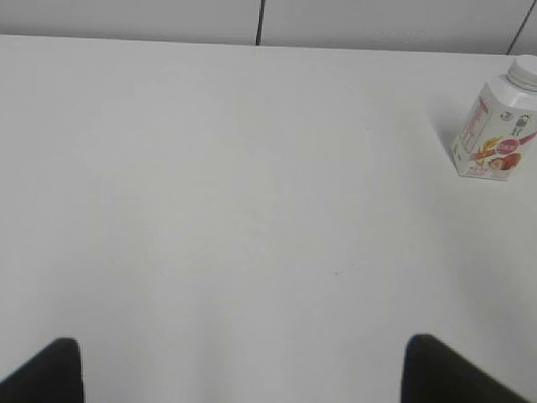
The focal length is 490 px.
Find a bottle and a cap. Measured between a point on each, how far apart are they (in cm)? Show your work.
Bottle: at (513, 105), depth ≈ 41.8 cm
Cap: at (531, 73), depth ≈ 40.6 cm
Difference across the image ≈ 2.5 cm
Depth difference = 41.8 - 40.6 = 1.2 cm
Total distance = √(difference across the image² + depth difference²) = √(2.5² + 1.2²) = 2.8 cm
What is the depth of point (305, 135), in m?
0.496
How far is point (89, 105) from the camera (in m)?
0.501
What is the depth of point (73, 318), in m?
0.335
